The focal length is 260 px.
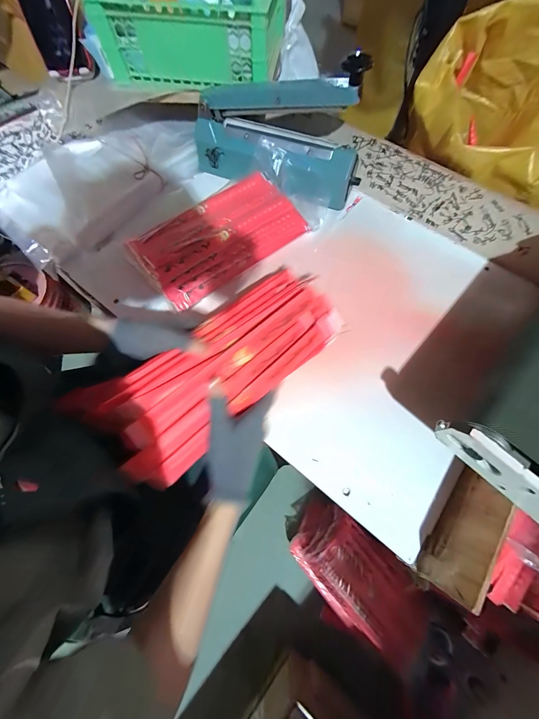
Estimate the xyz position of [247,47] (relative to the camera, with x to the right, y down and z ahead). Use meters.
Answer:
(-0.035, -0.502, 0.422)

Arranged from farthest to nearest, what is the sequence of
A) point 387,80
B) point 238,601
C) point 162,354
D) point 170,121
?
point 387,80 > point 238,601 > point 170,121 > point 162,354

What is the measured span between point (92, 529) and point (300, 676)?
27.76 inches

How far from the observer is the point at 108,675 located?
0.538ft

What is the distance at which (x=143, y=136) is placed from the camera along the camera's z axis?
1.781 feet

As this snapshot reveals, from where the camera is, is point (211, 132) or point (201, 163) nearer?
point (211, 132)

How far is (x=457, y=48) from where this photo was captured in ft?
1.38

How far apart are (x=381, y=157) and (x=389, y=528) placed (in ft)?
1.92

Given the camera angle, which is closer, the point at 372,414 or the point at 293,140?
the point at 372,414

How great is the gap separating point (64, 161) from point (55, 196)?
0.273ft

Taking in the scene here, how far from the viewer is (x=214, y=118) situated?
474mm

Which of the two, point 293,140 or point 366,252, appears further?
point 366,252

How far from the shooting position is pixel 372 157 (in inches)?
18.66

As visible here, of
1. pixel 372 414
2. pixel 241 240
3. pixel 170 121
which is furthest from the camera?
pixel 170 121

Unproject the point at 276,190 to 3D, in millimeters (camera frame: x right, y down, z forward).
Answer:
(12, -302, 470)

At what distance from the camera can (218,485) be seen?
0.907 ft

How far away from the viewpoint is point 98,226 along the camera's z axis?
19.14 inches

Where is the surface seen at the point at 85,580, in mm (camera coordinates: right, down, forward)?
(-127, 153, 181)

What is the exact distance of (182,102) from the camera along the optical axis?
0.48 metres

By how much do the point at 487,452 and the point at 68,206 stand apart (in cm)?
73.7

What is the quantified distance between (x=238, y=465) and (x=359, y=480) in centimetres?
16.9

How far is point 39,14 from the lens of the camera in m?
0.43

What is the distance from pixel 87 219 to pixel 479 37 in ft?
2.30
